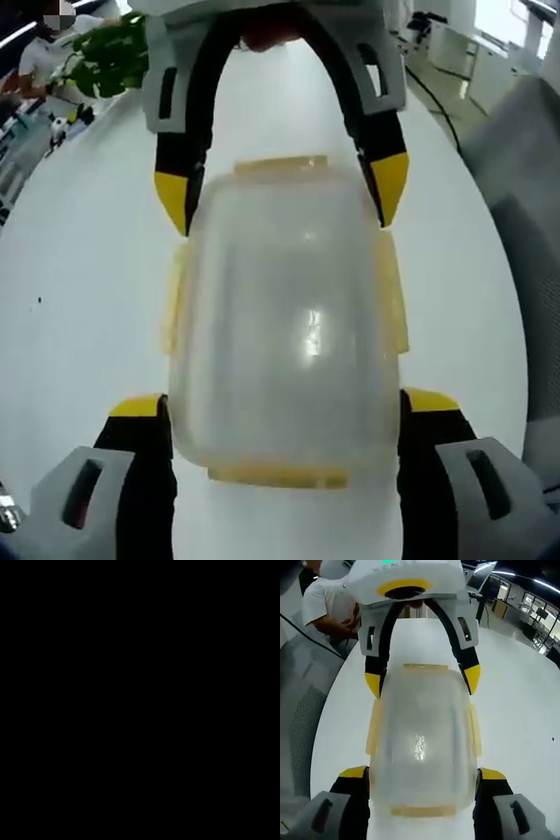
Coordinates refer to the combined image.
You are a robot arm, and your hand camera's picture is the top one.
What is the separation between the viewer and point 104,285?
22.1 cm

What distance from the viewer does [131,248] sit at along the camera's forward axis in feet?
0.762

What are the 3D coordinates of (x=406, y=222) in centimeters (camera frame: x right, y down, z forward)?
(11.5, -5.3, 20.1)

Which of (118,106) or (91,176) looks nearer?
(91,176)

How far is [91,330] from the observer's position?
20.3cm

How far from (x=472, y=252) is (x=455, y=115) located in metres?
2.285

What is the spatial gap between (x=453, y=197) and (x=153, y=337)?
0.325 m

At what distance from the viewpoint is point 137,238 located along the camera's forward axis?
0.777 ft

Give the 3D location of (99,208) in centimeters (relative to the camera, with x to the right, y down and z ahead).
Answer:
(-25.9, -10.3, 27.5)

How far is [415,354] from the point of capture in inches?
6.25

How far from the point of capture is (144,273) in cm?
21.7

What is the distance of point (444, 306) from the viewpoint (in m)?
0.168

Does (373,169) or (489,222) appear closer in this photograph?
(373,169)

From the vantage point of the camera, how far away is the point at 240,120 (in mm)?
295

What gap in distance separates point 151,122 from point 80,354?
243mm

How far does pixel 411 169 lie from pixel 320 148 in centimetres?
10.5

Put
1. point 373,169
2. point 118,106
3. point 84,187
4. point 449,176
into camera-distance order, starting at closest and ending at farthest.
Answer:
point 373,169, point 449,176, point 84,187, point 118,106
